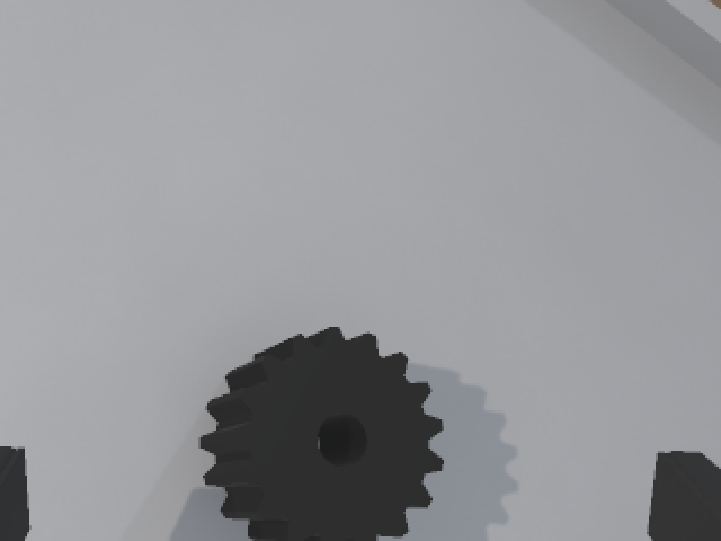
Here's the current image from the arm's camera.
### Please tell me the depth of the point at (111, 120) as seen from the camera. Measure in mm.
approximately 179 millimeters

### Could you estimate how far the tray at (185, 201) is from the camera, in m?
approximately 0.182 meters

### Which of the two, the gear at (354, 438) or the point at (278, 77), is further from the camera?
the point at (278, 77)

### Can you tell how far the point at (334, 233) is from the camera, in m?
approximately 0.193 meters

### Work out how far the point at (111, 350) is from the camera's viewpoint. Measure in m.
approximately 0.170 meters

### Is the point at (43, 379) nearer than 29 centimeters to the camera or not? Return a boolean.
true

